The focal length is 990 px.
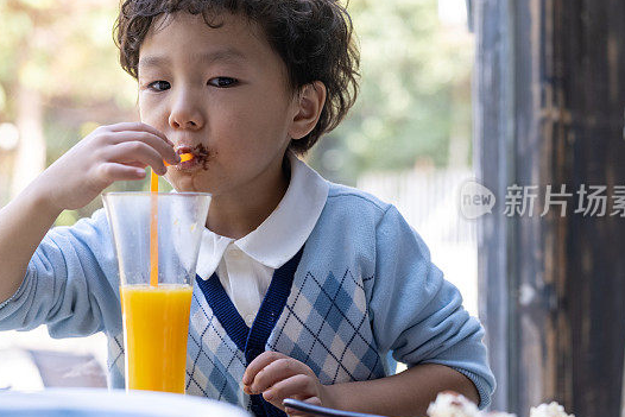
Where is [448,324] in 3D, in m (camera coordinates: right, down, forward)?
(0.17, 0.15, 1.25)

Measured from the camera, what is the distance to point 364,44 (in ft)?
18.8

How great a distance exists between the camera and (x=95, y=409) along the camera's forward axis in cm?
70

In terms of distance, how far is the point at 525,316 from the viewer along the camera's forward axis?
2.12 meters

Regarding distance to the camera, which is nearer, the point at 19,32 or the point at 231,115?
the point at 231,115

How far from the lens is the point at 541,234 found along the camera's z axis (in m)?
2.07

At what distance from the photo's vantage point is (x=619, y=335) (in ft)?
7.42

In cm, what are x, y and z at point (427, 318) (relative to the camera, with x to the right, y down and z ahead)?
(15, 14, 128)

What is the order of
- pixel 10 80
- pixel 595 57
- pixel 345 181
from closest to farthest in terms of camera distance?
pixel 595 57
pixel 10 80
pixel 345 181

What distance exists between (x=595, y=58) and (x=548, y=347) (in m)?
0.61

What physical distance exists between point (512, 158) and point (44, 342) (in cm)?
158

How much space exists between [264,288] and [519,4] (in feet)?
3.49

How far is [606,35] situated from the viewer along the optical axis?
215cm

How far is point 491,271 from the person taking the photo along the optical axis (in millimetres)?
2163

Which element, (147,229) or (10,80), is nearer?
(147,229)

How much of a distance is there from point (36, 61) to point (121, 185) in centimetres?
118

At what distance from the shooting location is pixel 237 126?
1250mm

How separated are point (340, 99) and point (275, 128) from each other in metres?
0.33

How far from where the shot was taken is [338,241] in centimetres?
134

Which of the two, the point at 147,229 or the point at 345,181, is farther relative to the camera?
the point at 345,181

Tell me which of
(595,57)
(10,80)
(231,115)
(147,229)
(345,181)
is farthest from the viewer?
(345,181)

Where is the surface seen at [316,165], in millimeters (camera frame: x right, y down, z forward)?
(24, -249, 5793)

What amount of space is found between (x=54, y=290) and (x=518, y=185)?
3.68 feet
